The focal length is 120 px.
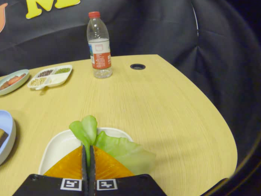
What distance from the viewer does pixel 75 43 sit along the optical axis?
55.5cm

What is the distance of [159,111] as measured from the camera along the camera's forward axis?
0.25m

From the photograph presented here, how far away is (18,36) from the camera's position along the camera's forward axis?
388 mm

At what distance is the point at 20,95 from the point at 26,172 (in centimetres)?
30.8

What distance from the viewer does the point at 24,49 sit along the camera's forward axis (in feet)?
1.52

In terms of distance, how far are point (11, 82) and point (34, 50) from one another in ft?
1.08

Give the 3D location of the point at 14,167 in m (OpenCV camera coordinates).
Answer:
(-0.179, 0.147, 0.092)

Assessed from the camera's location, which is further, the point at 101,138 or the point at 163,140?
the point at 163,140

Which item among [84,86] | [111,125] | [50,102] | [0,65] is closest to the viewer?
[111,125]

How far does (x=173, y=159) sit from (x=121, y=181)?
0.420ft

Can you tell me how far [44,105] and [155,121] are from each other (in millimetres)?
265

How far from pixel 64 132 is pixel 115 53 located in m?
0.60

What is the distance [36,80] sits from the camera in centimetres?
33.0

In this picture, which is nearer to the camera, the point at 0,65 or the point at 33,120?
the point at 33,120

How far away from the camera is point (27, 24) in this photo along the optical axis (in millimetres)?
371

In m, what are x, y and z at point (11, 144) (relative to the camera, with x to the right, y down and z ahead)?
(-0.197, 0.101, 0.115)

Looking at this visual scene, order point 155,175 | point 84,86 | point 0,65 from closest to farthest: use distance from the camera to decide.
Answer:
1. point 155,175
2. point 84,86
3. point 0,65

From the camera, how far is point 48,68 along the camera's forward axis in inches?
16.23

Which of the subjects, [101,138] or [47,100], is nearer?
[101,138]

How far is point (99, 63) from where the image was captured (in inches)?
12.75

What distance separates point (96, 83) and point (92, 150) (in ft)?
0.86

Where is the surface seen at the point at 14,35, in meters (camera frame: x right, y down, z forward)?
(-0.675, -0.473, 0.364)

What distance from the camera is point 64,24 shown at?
0.46 metres
